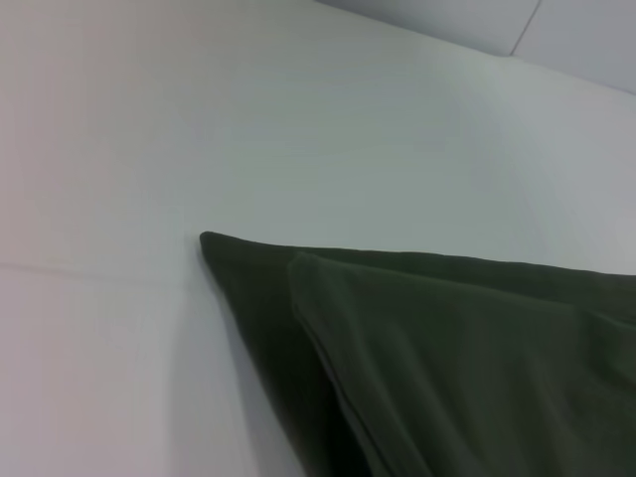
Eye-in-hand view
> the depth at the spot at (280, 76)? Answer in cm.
55.5 centimeters
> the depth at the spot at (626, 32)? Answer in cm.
88.5 centimeters
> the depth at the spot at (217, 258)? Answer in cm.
33.3 centimeters
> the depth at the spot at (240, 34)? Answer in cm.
60.0 centimeters
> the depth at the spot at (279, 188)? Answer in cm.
40.9 centimeters
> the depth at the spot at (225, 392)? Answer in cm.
27.0 centimeters
